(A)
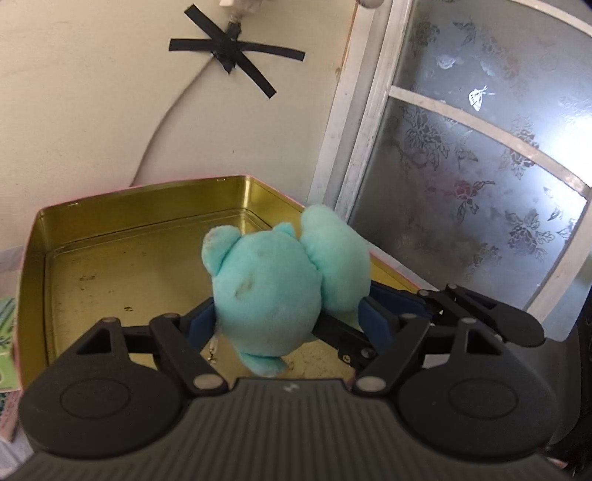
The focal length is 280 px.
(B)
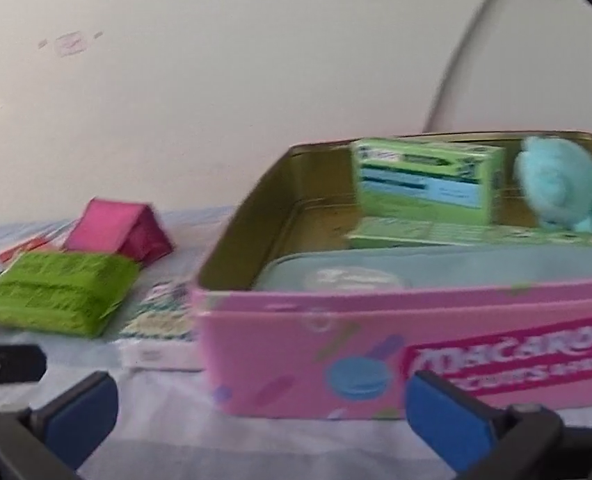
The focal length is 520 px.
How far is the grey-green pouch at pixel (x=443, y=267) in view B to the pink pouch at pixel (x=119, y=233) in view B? 0.27 m
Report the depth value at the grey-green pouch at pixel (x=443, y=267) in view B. 0.28 m
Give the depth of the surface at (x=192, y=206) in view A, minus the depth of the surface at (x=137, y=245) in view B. -0.07 m
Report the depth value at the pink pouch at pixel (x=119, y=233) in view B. 0.42 m
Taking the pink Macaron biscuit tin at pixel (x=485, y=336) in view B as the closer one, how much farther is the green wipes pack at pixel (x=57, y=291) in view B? 0.14 m
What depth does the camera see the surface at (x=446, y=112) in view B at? 0.50 m
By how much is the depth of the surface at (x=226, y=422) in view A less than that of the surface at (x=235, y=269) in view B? 0.25 m
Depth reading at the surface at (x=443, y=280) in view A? 0.45 m
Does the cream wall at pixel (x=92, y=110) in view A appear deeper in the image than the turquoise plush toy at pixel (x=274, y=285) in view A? Yes
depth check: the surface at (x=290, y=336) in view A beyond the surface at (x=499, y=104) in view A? No
